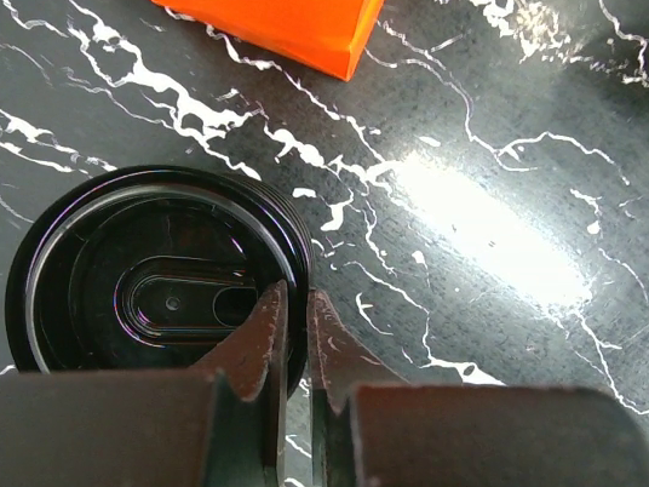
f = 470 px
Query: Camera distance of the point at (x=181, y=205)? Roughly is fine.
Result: 143 mm
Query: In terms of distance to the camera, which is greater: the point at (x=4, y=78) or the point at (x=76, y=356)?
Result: the point at (x=4, y=78)
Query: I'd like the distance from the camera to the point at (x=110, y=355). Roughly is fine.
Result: 155 mm
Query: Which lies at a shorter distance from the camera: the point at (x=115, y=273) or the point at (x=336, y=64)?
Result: the point at (x=115, y=273)
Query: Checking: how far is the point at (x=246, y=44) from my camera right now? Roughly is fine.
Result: 238 mm
